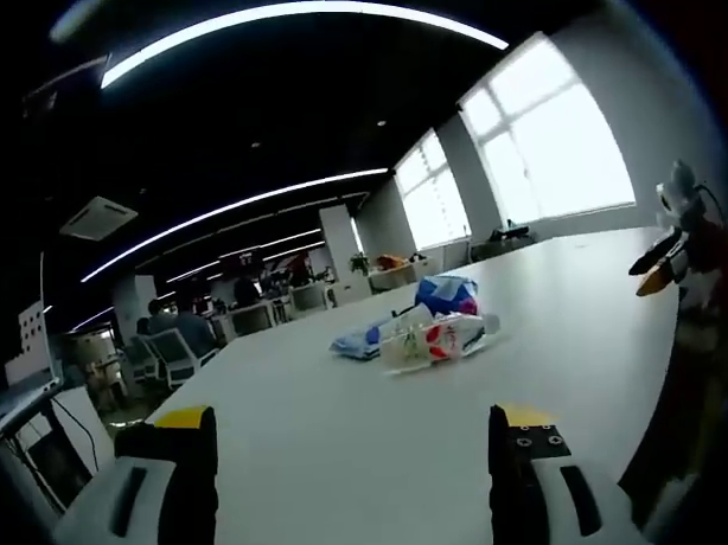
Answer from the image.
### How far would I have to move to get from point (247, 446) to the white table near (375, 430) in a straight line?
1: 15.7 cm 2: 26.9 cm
1

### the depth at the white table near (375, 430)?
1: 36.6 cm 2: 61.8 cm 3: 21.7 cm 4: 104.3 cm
3

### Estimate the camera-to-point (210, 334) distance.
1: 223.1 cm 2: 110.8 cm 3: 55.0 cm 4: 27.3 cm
1

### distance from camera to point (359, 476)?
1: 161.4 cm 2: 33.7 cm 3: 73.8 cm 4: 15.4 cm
4

